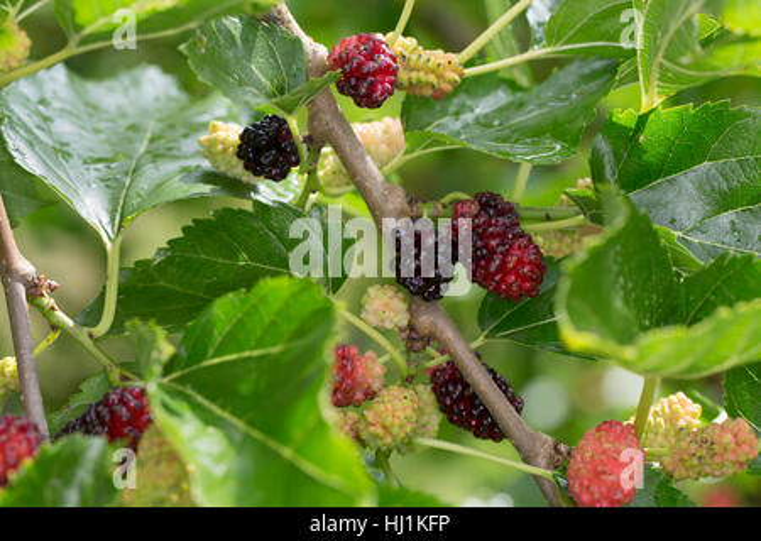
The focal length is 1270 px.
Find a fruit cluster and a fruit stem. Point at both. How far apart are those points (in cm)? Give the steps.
Fruit cluster: pixel (499, 247), depth ≈ 29.6 cm
Fruit stem: pixel (484, 457), depth ≈ 27.3 cm
Gap in the image plane ≈ 4.6 cm
Depth gap = 29.6 − 27.3 = 2.3 cm
Straight-line distance = √(gap in the image plane² + depth gap²) = √(4.6² + 2.3²) = 5.1 cm
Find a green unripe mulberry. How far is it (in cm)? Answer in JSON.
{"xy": [425, 70], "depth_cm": 31.1}
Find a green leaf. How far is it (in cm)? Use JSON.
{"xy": [218, 262], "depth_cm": 30.8}
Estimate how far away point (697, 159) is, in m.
0.306
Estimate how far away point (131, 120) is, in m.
0.359
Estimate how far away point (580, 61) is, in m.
0.325
